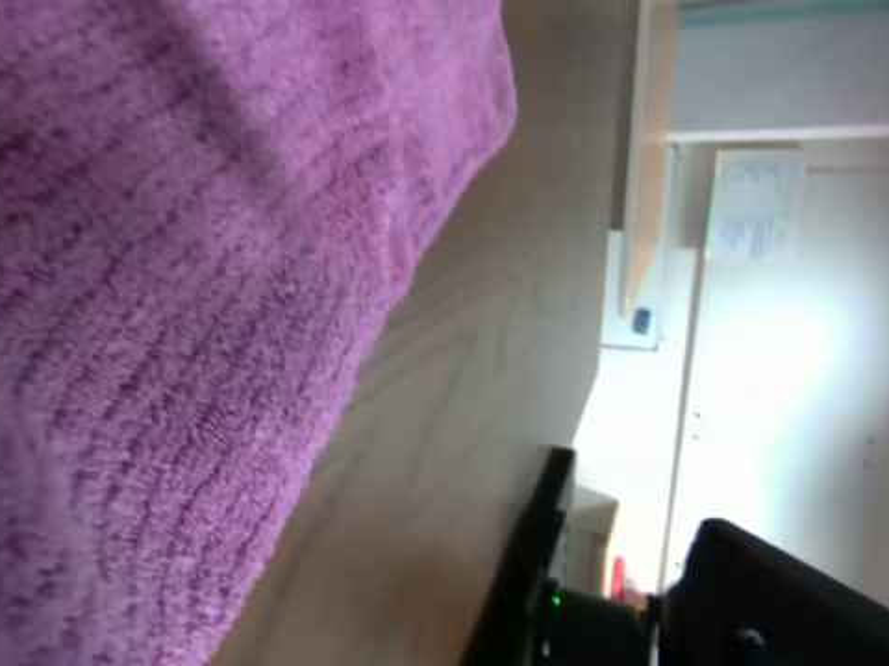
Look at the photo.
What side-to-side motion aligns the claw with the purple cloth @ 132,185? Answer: Should be 43 millimeters to the left.
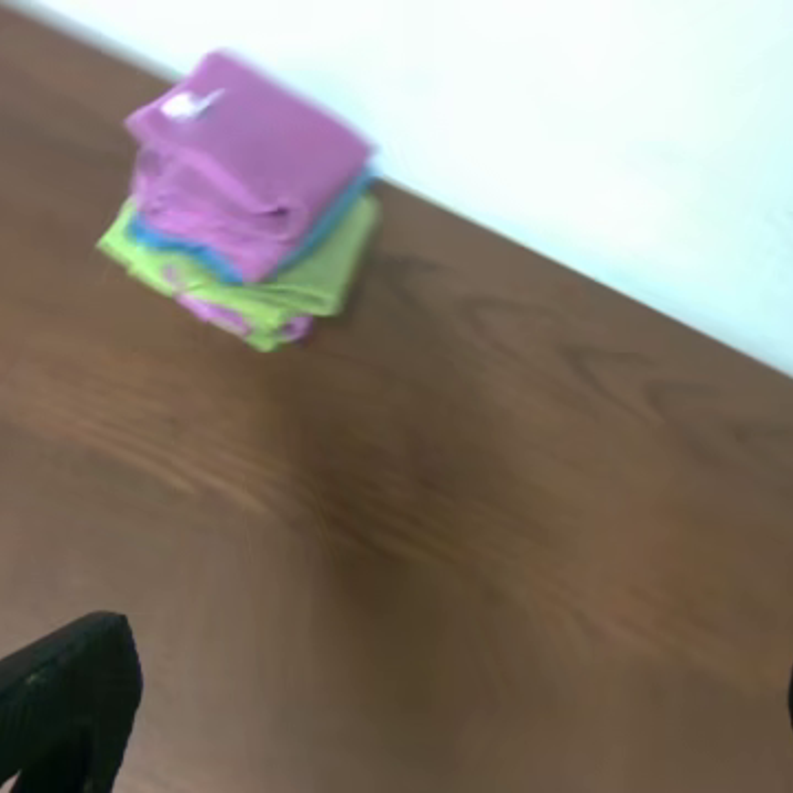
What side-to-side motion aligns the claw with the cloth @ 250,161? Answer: Should be 141 millimeters to the left.
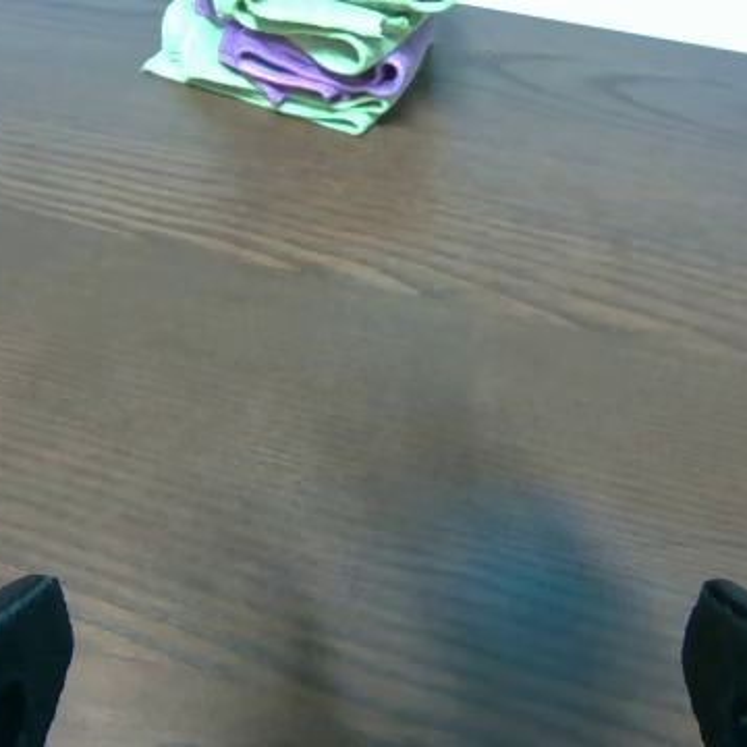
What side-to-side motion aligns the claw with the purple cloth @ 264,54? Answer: Should be 60 millimeters to the left.
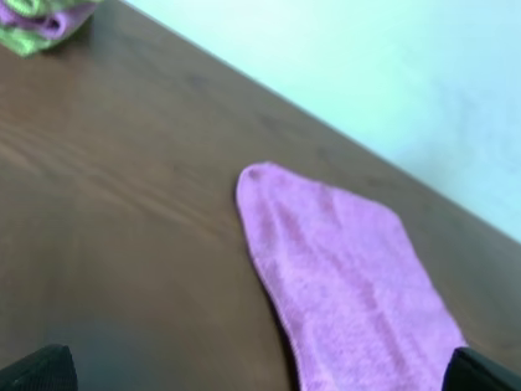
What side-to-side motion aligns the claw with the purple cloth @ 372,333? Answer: Should be 112 millimeters to the right.
